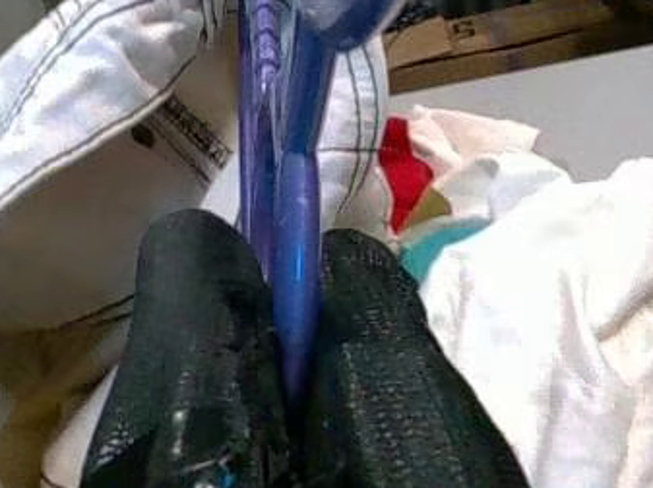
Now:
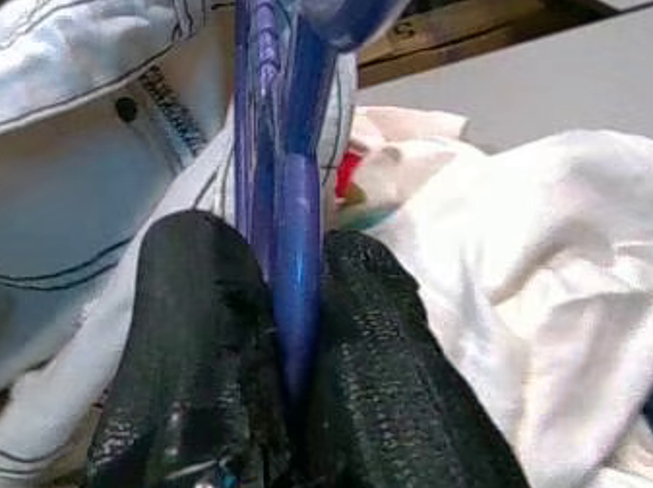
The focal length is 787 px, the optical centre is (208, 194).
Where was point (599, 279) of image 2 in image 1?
out of view
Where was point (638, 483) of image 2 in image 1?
out of view
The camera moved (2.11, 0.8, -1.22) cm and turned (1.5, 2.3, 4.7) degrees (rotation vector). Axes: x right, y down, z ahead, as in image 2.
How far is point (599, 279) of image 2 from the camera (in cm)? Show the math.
Match in image 1: out of view, so can't triangulate
Estimated depth ~ 31.0 cm
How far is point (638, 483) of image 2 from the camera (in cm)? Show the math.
Match in image 1: out of view, so can't triangulate
Estimated depth ~ 26.7 cm
